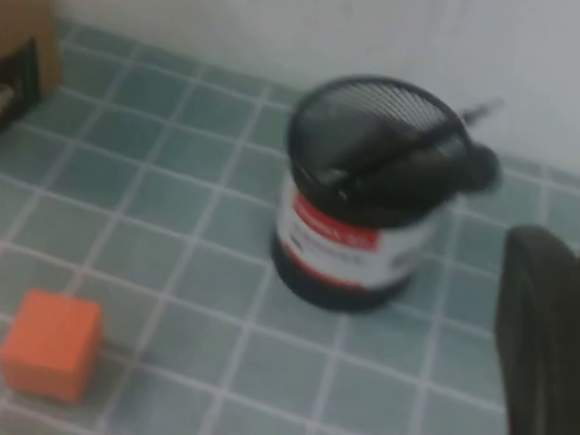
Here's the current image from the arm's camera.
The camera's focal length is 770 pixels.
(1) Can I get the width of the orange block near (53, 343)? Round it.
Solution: 4 cm
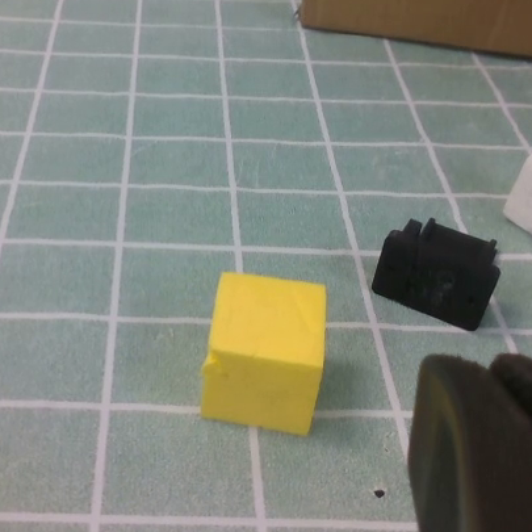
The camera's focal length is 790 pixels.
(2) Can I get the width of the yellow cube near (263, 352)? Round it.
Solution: 3 cm
